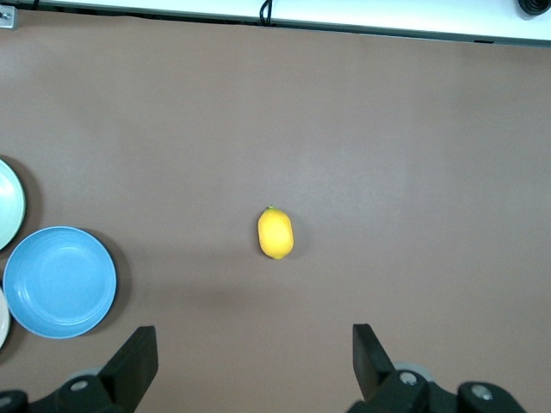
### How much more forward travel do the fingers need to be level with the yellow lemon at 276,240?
approx. 384 mm

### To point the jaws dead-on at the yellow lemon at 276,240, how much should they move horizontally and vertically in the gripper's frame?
13 mm to the right / 39 mm down

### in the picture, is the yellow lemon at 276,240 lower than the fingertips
no

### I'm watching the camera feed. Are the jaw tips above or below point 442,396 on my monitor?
above

